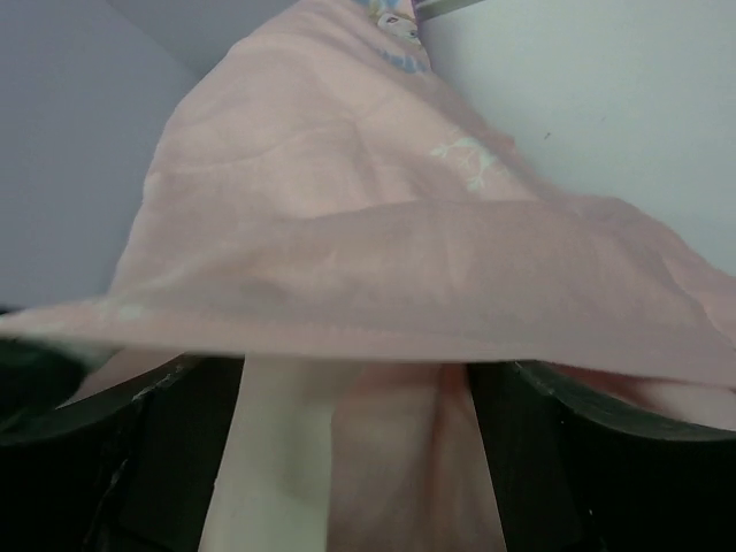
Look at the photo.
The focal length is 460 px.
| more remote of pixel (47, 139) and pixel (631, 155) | pixel (47, 139) |
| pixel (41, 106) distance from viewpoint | 26 inches |
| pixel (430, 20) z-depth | 21 inches |
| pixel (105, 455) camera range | 3 inches |
